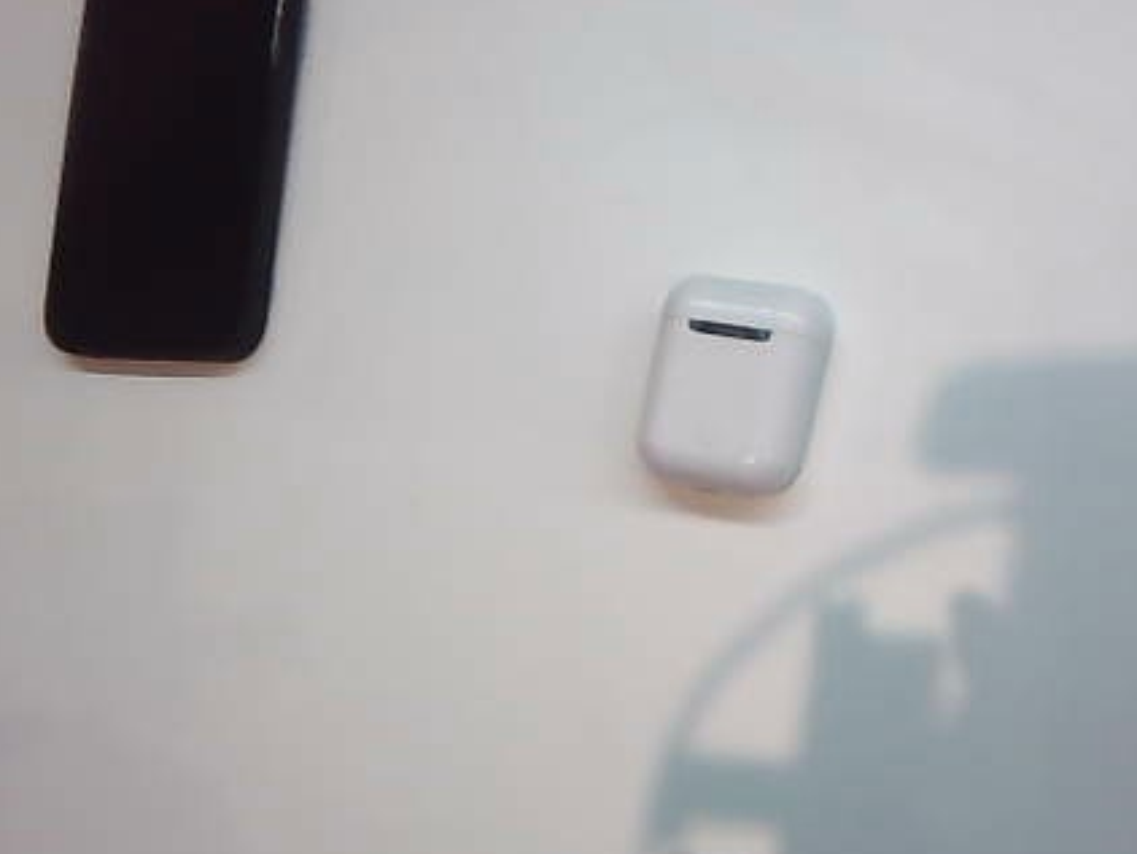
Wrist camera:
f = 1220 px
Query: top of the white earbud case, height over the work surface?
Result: Its top is 2.1 centimetres up.
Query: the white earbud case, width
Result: That'd be about 4.2 centimetres.
